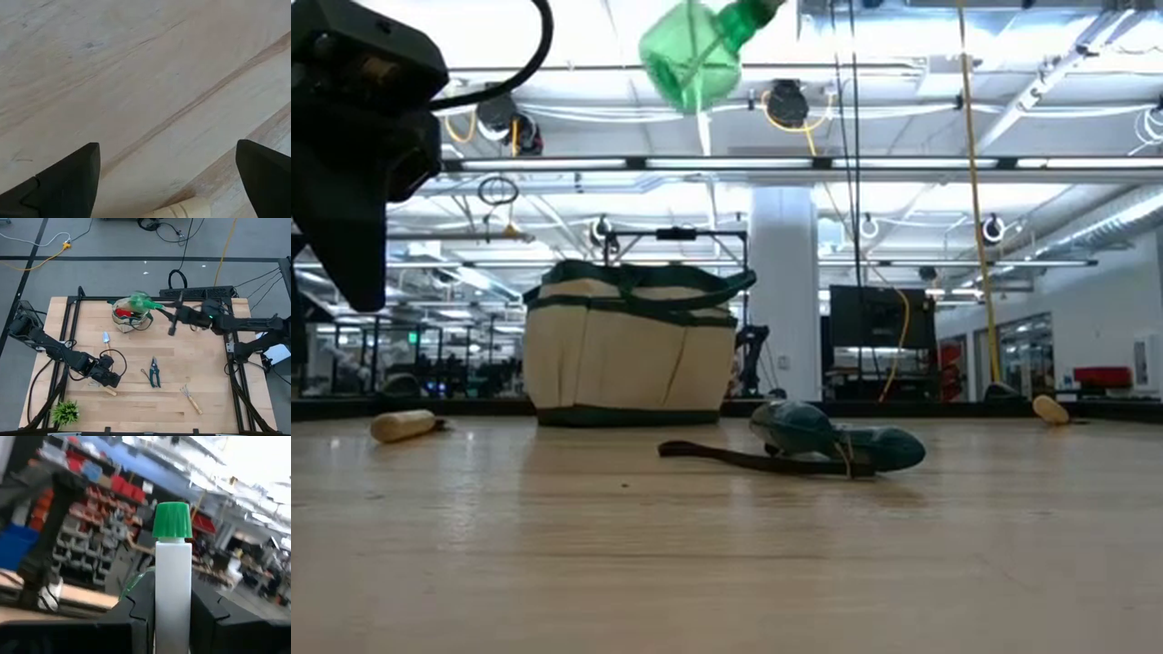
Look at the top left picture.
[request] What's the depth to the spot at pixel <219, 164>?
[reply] ~18.7 cm.
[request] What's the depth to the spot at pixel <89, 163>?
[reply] ~9.0 cm.
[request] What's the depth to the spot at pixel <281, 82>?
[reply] ~19.6 cm.
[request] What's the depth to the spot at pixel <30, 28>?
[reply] ~13.2 cm.
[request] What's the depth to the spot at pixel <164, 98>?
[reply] ~16.4 cm.
